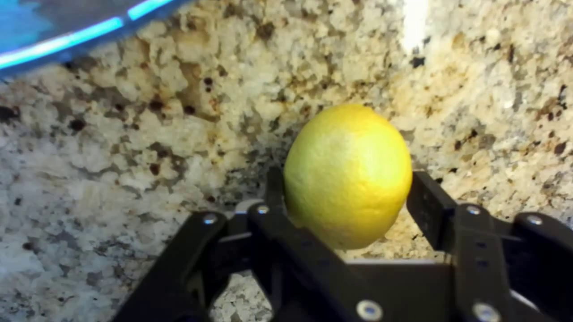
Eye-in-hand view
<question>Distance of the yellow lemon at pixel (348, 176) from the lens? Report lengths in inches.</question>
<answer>5 inches</answer>
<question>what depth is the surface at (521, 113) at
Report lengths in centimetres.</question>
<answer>19 centimetres</answer>
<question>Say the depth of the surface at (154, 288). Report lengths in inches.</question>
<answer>3 inches</answer>
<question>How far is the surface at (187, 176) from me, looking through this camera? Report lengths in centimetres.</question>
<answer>17 centimetres</answer>
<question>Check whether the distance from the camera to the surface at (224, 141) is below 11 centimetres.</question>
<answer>No</answer>
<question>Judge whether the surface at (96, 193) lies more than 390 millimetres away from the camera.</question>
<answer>No</answer>
